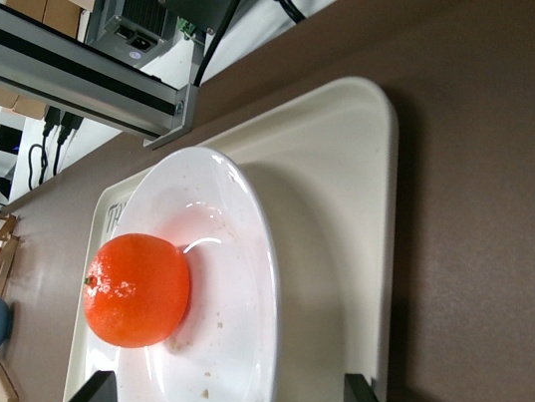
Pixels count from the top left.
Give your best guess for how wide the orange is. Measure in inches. 2.5
